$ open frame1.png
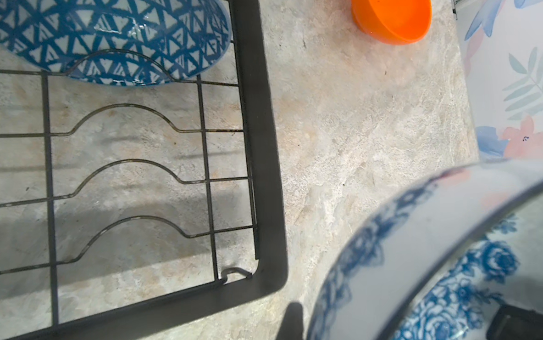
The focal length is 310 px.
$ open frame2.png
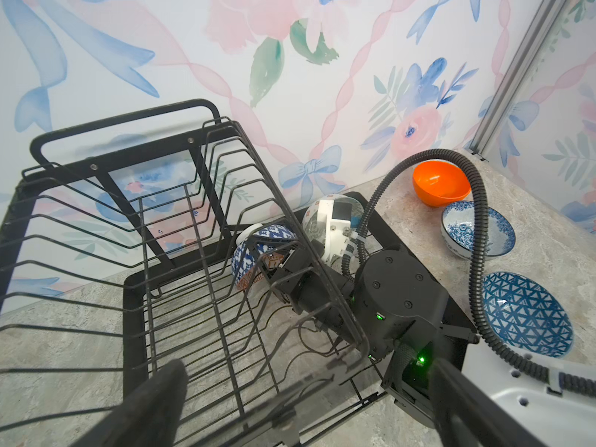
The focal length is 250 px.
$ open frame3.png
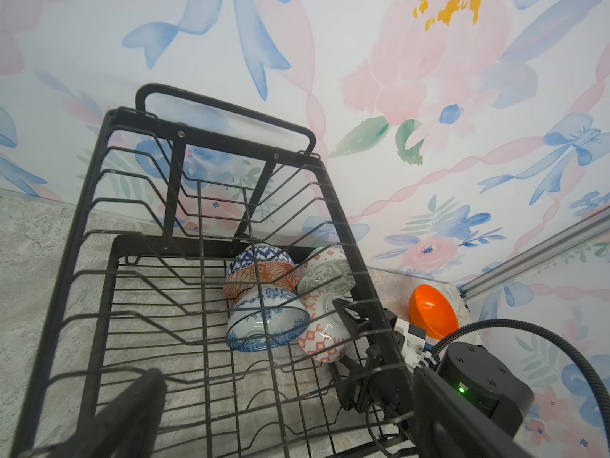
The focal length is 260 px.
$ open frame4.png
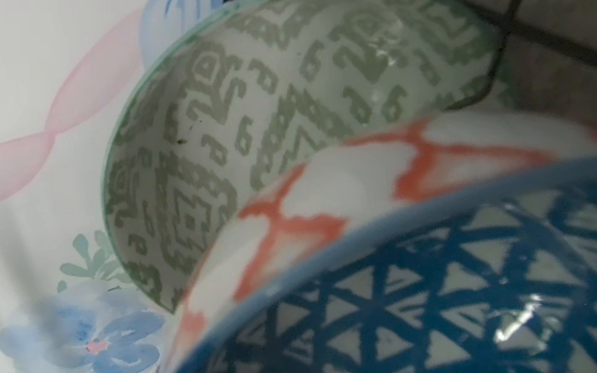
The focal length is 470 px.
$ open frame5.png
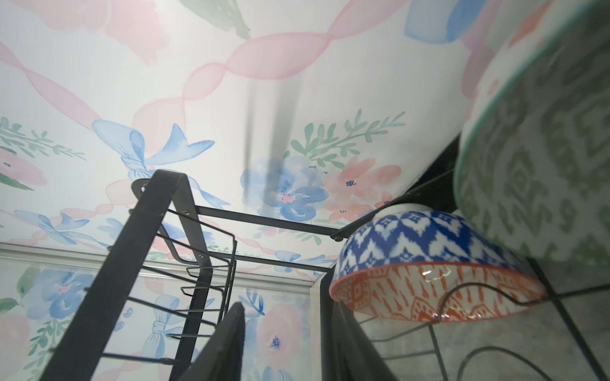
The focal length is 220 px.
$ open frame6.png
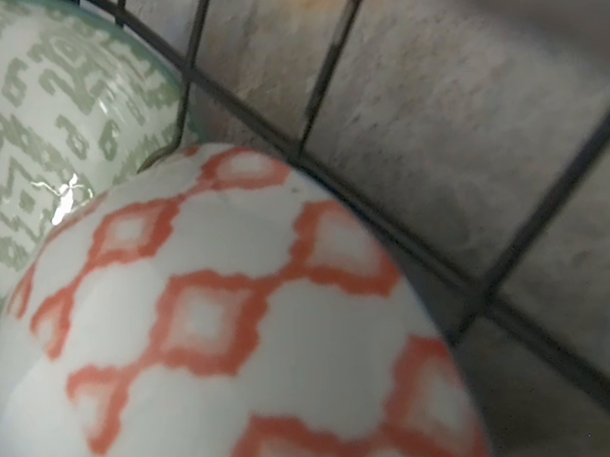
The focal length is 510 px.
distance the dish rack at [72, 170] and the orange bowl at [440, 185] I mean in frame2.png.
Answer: Roughly 59 centimetres in a straight line.
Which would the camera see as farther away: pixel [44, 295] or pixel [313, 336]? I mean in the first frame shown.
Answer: That would be pixel [44, 295].
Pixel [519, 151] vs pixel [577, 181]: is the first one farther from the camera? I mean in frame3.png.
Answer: no
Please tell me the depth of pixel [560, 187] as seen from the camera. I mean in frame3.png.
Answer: About 52 centimetres from the camera.
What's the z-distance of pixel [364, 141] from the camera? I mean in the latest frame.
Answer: 11 centimetres, roughly.
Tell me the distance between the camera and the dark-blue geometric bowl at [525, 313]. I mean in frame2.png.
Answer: That's 36 centimetres.
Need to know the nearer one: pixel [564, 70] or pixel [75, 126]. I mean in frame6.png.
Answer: Pixel [564, 70] is closer.
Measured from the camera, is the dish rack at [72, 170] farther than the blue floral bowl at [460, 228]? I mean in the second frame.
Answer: no
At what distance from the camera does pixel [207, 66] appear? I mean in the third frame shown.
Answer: That's 29 centimetres.
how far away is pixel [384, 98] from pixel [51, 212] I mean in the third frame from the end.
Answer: That's roughly 21 centimetres.
